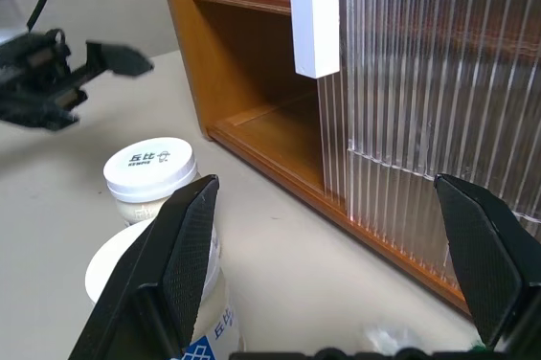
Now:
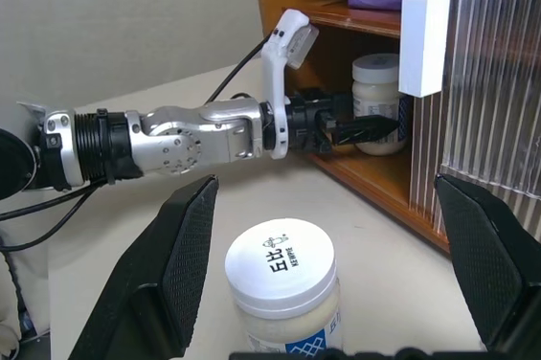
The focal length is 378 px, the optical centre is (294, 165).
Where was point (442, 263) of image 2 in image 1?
[358, 251]
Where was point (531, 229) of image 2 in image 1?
[432, 212]
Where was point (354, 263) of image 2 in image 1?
[269, 257]
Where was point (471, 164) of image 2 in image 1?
[374, 147]
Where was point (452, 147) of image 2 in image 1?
[355, 131]
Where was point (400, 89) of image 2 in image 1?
[297, 70]
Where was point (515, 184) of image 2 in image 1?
[414, 166]
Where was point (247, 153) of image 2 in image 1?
hidden
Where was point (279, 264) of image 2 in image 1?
hidden
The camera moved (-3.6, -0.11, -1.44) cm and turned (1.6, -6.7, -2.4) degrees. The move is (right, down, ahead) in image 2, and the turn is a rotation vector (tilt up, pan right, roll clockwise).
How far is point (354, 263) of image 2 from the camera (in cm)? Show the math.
Match in image 1: (269, 257)
Lens distortion: small
With the camera's turn undone = (269, 257) rotated by (-1.6, 6.7, 2.4) degrees = (309, 268)
Disparity in x = 309 - 354 = -45 px
Pixels from centre = 309 - 294 = 15 px
Depth = (focal length * move right - pixels from centre * move ahead) / disparity = (378 * (-3.6) - 15 * (-1.44)) / (-45) = (-1360.8 - (-21.6)) / (-45) = -1339.2 / (-45) = 29.8 cm
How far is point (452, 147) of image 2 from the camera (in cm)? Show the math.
Match in image 1: (355, 131)
Lens distortion: small
With the camera's turn undone = (355, 131) rotated by (-1.6, 6.7, 2.4) degrees = (402, 144)
Disparity in x = 402 - 452 = -50 px
Pixels from centre = 402 - 294 = 108 px
Depth = (focal length * move right - pixels from centre * move ahead) / disparity = (378 * (-3.6) - 108 * (-1.44)) / (-50) = (-1360.8 - (-155.52)) / (-50) = -1205.28 / (-50) = 24.1 cm
